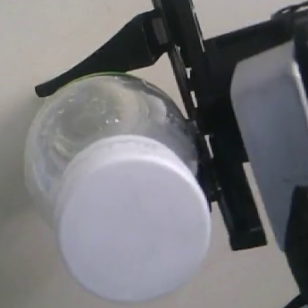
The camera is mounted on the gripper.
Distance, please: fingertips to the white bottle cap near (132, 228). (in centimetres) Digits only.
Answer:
1.8
